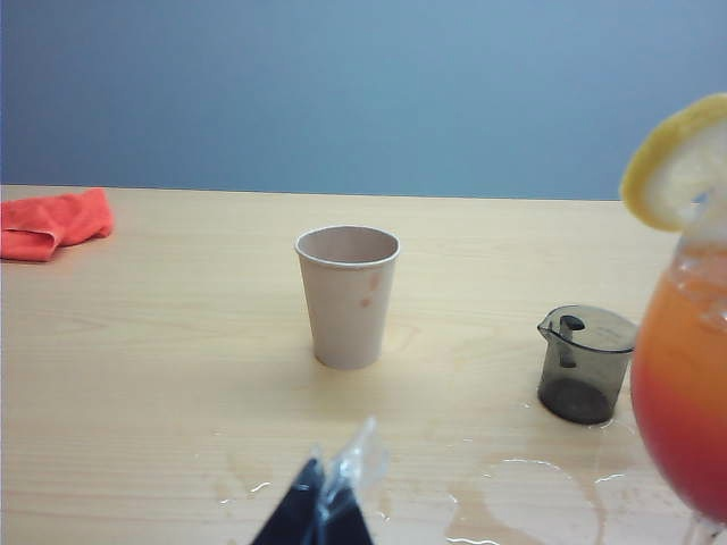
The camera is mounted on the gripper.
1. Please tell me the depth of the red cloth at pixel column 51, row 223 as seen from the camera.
roughly 0.570 m
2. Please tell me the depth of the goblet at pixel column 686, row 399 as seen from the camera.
roughly 0.145 m
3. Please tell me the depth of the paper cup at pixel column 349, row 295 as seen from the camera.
roughly 0.356 m
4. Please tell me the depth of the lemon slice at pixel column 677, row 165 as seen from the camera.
roughly 0.148 m
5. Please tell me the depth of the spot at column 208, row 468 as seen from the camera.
roughly 0.304 m
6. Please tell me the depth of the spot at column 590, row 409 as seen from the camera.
roughly 0.340 m
